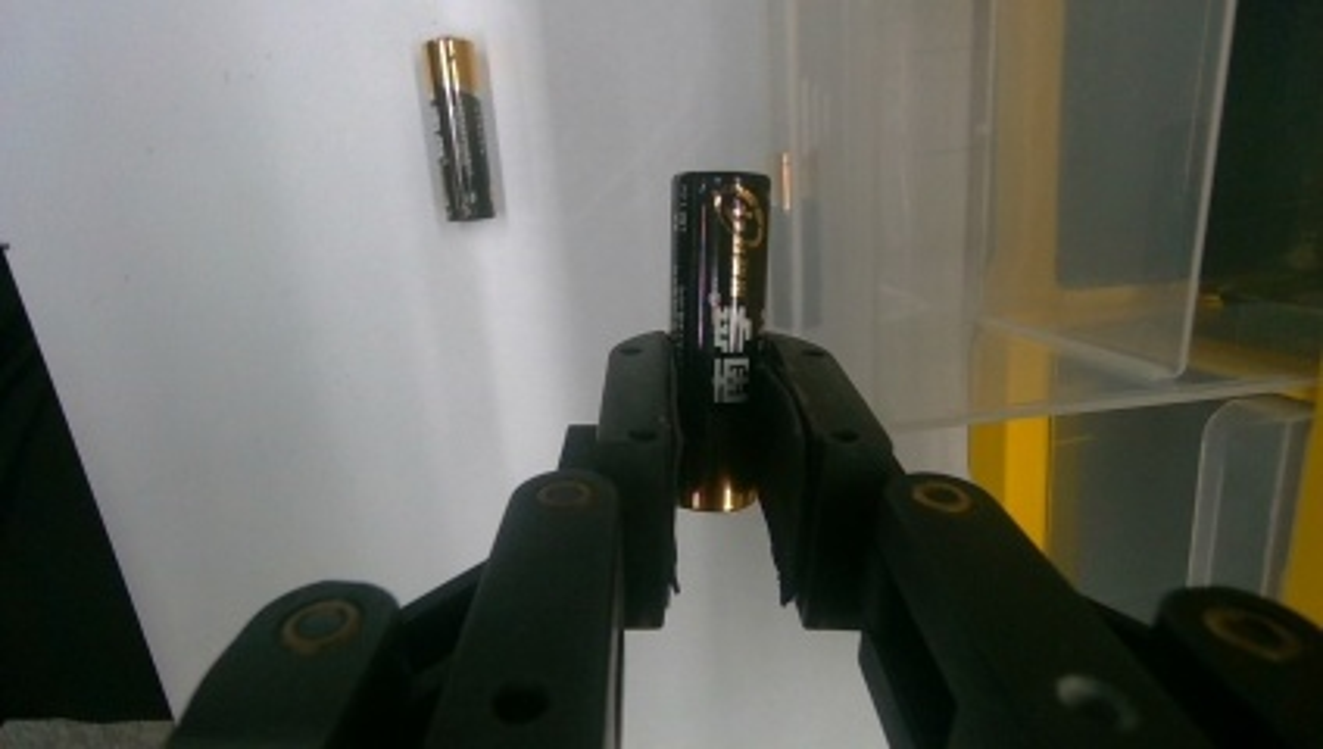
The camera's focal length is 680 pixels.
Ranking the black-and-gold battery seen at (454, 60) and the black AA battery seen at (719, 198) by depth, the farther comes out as the black-and-gold battery.
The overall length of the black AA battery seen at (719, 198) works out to 2 in.
